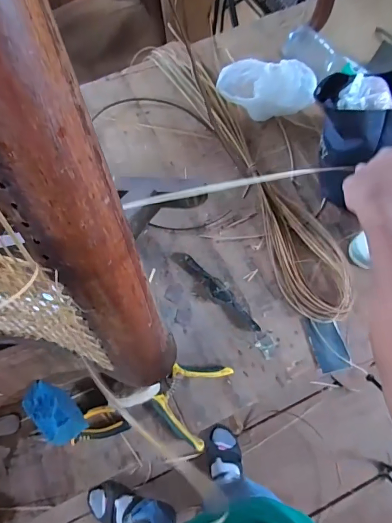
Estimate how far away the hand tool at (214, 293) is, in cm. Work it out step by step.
Edges: (179, 252), (257, 332)
Actual size across the view ≈ 21.0 cm
Size in pixels = √((257 − 179)² + (332 − 252)²) = 112 px
Focal length ≈ 380 px
Depth = focal length × actual size / size in pixels = 380 × 21.0 / 112 = 71.2 cm
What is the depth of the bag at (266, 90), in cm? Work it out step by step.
Edges: (216, 86), (316, 88)
Actual size across the view ≈ 22.0 cm
Size in pixels = √((316 − 216)² + (88 − 86)²) = 100 px
Depth = focal length × actual size / size in pixels = 380 × 22.0 / 100 = 83.6 cm
